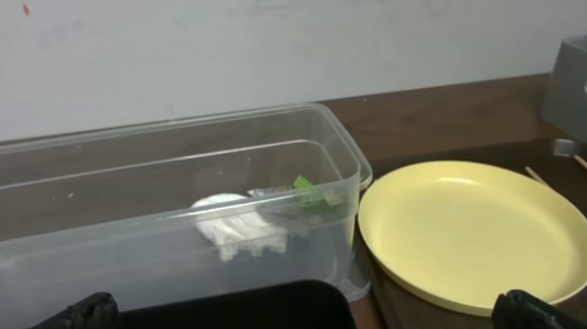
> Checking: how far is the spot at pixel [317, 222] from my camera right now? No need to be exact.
27 centimeters, roughly.
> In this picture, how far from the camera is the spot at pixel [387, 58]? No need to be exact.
About 61 centimeters from the camera.
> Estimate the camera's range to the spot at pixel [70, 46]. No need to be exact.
Looks like 53 centimeters.
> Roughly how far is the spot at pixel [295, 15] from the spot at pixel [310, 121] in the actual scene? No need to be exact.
Estimated: 27 centimeters.
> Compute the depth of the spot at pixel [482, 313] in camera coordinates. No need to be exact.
Maybe 28 centimeters.
